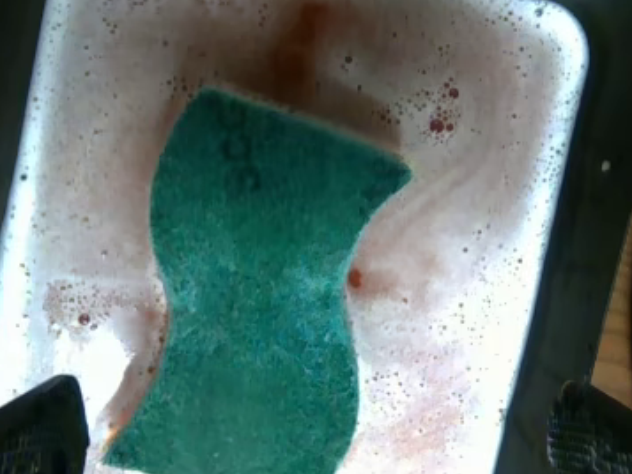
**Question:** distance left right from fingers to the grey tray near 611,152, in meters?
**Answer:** 0.10 meters right.

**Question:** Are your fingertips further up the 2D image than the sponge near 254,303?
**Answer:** No.

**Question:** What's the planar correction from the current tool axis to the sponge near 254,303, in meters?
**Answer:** 0.02 meters left; 0.03 meters down.

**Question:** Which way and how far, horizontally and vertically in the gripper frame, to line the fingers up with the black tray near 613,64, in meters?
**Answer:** 0.10 meters right; 0.03 meters up.

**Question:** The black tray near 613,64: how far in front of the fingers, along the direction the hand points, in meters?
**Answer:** Approx. 0.13 meters.

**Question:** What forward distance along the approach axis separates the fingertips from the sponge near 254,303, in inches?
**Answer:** Approx. 3 inches.

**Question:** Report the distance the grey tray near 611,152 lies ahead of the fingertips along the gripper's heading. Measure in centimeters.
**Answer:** Approx. 12 centimeters.

